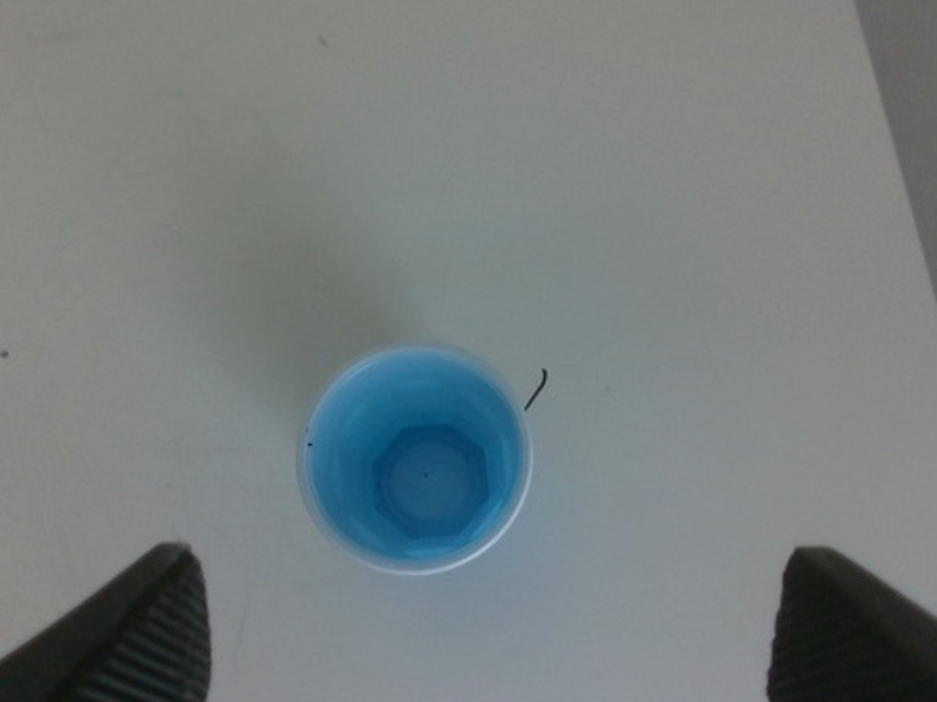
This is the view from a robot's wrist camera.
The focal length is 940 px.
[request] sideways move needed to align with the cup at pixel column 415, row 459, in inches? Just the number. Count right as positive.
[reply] -0.7
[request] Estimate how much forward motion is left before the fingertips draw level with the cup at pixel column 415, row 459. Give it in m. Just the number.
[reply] 0.231
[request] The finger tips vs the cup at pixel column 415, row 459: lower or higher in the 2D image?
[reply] lower
